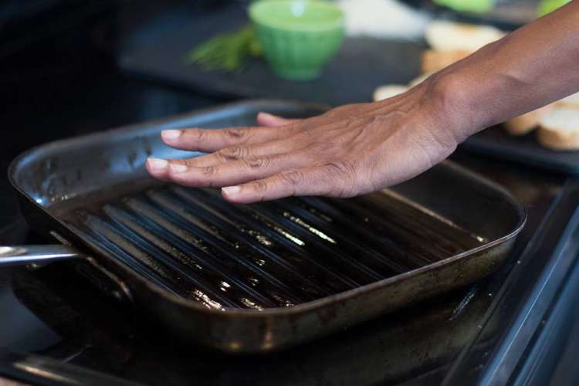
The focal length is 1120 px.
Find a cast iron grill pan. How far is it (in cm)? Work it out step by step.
Location: (255, 243)
Edge pixels: (23, 212), (502, 259)
Span in the image = √((502 - 23)² + (259 - 212)²) = 481 px
Actual span ≈ 31.0 cm
Depth = focal length × actual span / span in the image = 1120 × 31.0 / 481 = 72.2 cm
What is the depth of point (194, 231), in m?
0.734
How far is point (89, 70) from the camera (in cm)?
101.9
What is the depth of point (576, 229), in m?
0.769
